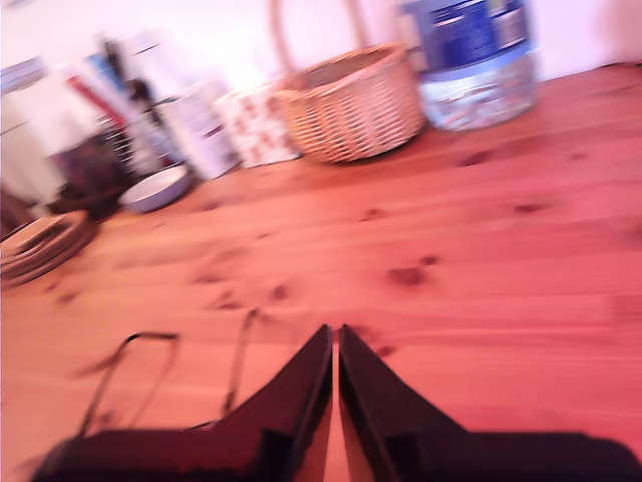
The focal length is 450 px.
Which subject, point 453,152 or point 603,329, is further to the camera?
point 453,152

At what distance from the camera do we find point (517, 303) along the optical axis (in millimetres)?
334

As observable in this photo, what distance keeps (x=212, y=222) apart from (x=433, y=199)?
0.34 metres

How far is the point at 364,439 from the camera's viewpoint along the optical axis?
0.09 metres

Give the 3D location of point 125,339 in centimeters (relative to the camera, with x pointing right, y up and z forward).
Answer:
(-21.5, -10.3, 48.6)

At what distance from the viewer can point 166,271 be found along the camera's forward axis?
0.59 metres

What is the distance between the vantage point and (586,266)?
13.42 inches

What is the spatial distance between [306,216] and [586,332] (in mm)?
358

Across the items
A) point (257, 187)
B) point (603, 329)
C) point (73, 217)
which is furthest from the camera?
point (73, 217)

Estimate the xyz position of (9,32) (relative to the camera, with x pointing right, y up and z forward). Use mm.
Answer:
(-644, 426, 912)

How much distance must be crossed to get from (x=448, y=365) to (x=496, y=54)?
1.345ft

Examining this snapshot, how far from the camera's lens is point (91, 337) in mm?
516

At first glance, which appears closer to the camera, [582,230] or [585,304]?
[585,304]

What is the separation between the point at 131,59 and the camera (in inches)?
32.35

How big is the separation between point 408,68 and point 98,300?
20.16 inches

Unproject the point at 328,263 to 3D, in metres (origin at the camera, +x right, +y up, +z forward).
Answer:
(0.001, -0.021, 0.469)

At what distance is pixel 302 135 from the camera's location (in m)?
0.67

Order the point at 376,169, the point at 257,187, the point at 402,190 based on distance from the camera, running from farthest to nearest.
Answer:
the point at 257,187 → the point at 376,169 → the point at 402,190

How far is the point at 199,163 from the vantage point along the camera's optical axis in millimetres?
839

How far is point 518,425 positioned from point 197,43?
2.594ft

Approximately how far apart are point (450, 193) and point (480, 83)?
0.17m

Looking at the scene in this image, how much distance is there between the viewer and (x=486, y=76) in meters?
0.56
